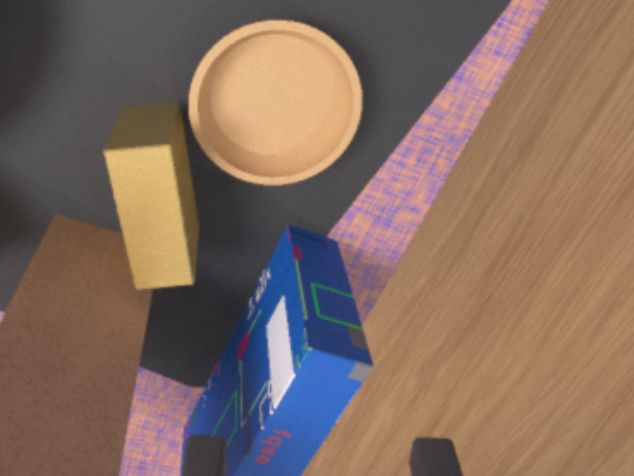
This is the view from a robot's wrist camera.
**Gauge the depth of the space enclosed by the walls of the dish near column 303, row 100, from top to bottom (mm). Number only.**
16

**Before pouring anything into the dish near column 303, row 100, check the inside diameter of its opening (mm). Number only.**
78

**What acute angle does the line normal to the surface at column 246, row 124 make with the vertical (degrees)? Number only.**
0

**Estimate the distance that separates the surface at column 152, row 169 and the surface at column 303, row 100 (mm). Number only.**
91

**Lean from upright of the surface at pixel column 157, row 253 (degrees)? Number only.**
90

